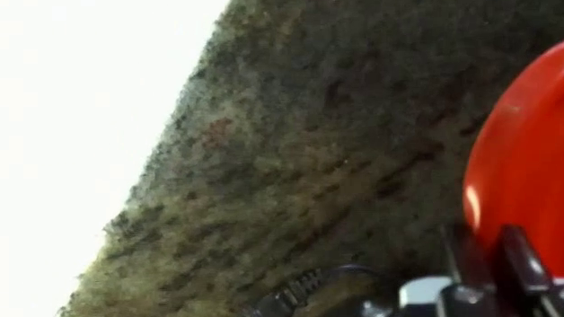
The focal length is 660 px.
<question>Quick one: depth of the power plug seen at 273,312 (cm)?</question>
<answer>27.6 cm</answer>
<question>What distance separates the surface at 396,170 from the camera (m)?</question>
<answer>0.292 m</answer>
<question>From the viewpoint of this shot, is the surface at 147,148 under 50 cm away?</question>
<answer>Yep</answer>
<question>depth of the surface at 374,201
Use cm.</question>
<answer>29.4 cm</answer>
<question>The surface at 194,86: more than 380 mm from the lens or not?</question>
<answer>Nope</answer>
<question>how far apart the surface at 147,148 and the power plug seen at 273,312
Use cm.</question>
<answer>8.4 cm</answer>
